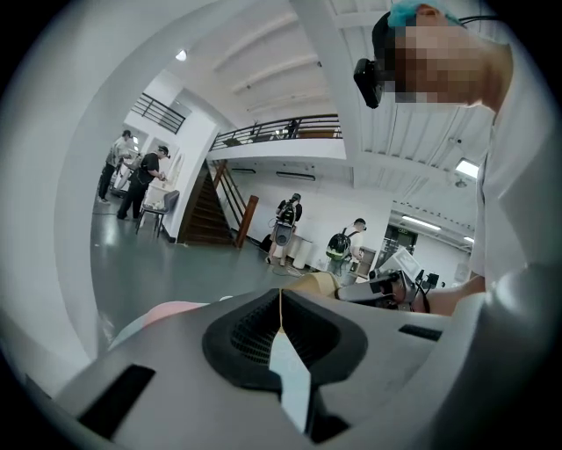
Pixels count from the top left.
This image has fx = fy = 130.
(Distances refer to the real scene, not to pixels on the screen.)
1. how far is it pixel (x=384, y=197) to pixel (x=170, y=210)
Just about 452 cm.
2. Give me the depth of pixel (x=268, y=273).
About 226 cm.
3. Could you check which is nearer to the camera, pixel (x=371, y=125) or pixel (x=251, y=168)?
Should be pixel (x=371, y=125).
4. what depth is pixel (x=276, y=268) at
It's 266 cm away.
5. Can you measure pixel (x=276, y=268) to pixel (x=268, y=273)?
They're about 43 cm apart.
